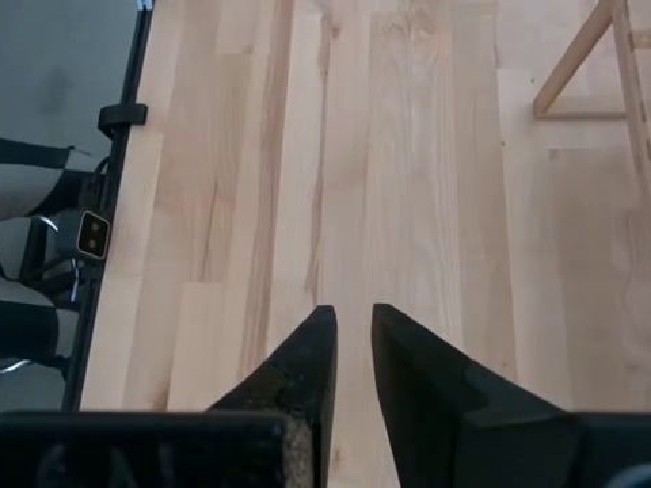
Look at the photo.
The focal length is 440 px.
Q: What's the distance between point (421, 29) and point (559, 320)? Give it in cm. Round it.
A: It's about 35 centimeters.
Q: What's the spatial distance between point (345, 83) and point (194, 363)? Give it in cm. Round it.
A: About 35 centimeters apart.
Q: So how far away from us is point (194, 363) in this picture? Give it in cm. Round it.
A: 43 centimeters from the camera.
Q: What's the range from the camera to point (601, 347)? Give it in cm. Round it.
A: 40 centimeters or so.
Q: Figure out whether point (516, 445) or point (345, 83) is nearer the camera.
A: Going with point (516, 445).
